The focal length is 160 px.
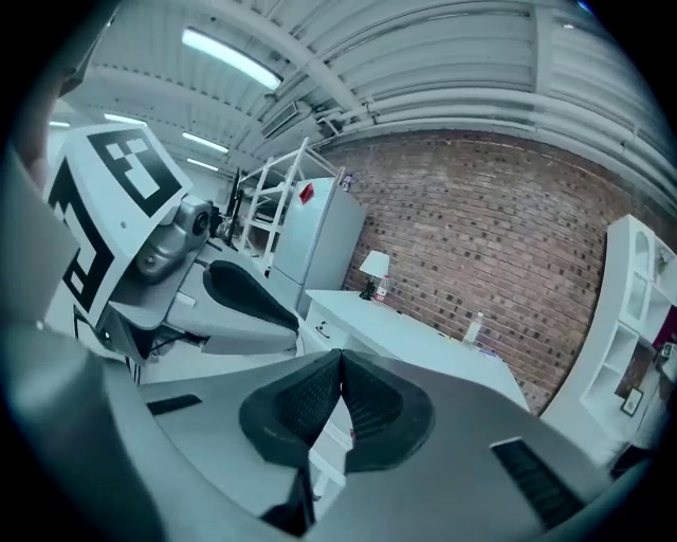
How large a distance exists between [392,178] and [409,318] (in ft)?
4.398

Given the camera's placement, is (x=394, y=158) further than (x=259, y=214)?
No

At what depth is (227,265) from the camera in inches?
4.74

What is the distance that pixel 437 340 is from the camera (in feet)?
2.650

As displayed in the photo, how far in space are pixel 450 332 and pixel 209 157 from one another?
6576 mm

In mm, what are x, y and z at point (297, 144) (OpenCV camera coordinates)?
(-775, -2249, 2323)

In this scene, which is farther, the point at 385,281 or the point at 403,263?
the point at 403,263

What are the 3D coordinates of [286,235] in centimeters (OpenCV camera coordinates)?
(-50.1, -32.7, 137.5)

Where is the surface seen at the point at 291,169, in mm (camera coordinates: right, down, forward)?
(-495, -1004, 1376)

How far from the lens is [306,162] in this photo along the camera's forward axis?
1.502 m

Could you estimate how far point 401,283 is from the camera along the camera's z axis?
132.0cm

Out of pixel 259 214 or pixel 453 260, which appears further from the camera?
pixel 259 214

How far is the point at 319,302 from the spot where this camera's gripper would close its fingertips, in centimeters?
76.8

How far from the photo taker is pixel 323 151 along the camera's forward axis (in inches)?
86.96

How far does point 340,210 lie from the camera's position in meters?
1.252

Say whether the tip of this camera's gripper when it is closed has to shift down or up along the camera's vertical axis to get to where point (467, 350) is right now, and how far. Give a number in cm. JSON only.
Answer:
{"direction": "down", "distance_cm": 41.6}

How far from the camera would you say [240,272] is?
0.420 ft

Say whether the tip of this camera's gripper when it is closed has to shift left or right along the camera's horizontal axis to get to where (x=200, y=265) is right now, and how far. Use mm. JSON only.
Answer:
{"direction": "left", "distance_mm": 99}

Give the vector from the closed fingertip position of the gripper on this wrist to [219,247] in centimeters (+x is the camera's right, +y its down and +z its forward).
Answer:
(-10.5, -7.6, 1.8)

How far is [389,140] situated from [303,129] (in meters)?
1.337

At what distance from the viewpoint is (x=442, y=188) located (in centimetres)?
114.0

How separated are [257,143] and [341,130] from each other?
258.1 cm

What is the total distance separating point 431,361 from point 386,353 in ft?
0.661

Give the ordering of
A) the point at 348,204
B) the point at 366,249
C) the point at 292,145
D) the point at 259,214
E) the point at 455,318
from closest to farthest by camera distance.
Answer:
the point at 455,318, the point at 348,204, the point at 366,249, the point at 259,214, the point at 292,145

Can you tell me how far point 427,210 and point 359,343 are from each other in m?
1.190

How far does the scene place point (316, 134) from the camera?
76.37 inches

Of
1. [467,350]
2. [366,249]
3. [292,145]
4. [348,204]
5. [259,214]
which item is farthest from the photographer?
[292,145]
